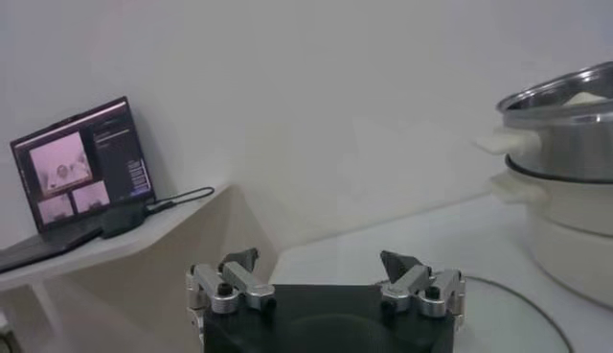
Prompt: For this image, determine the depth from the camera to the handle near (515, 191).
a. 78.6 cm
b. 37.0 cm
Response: b

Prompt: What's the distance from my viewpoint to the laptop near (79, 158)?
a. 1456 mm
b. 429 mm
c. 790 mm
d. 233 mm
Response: c

